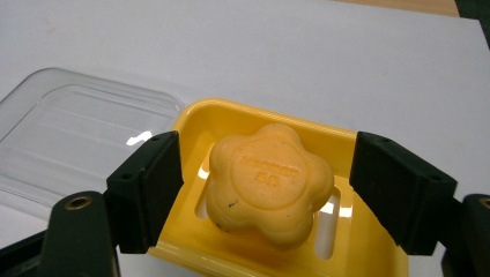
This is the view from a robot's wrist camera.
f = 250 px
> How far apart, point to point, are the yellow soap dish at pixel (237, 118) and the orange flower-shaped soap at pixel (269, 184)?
5.4 cm
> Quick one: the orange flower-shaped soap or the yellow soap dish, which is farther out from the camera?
the yellow soap dish
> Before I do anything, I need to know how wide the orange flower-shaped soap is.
6.0 cm
